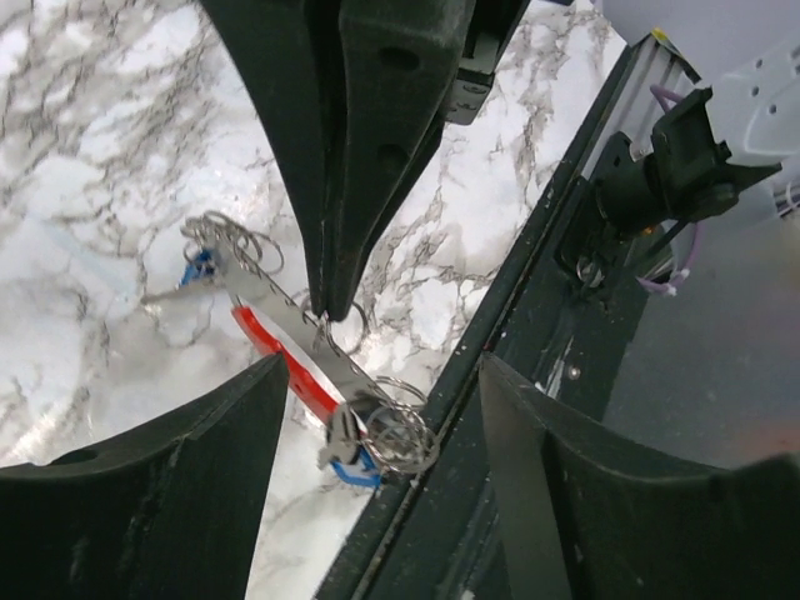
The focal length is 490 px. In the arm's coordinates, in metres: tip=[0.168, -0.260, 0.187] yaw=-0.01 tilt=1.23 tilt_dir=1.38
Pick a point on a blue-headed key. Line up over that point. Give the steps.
Blue-headed key: pixel (356, 469)
Going straight down, the gripper lands at: (334, 385)
Error right in the picture ≈ 0.018 m
Error up in the picture ≈ -0.031 m
Picture right, in the arm's axes = (cos(yaw), sin(yaw)) = (cos(-0.01), sin(-0.01)) = (1.000, -0.010)
Picture up, in the arm's axes = (-sin(yaw), cos(yaw)) = (0.010, 1.000)
Move = error right · picture right + error up · picture up = 0.018 · (1.000, -0.010) + (-0.031) · (0.010, 1.000) = (0.018, -0.031) m
New position = tip + move = (0.168, -0.260) + (0.018, -0.031) = (0.186, -0.291) m
Length of the move = √(0.018² + (-0.031)²) = 0.036 m
Lined up before the move (within 0.02 m)? 0.036 ≥ 0.02, so no
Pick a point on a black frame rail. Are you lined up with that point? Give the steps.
Black frame rail: pixel (550, 250)
Going straight down, the gripper lands at: (334, 385)
Error right in the picture ≈ 0.246 m
Error up in the picture ≈ 0.157 m
Picture right, in the arm's axes = (cos(yaw), sin(yaw)) = (cos(-0.01), sin(-0.01)) = (1.000, -0.010)
Picture up, in the arm's axes = (-sin(yaw), cos(yaw)) = (0.010, 1.000)
Move = error right · picture right + error up · picture up = 0.246 · (1.000, -0.010) + 0.157 · (0.010, 1.000) = (0.248, 0.155) m
New position = tip + move = (0.168, -0.260) + (0.248, 0.155) = (0.416, -0.105) m
Length of the move = √(0.248² + 0.155²) = 0.292 m
Lined up (within 0.02 m)? 0.292 ≥ 0.02, so no
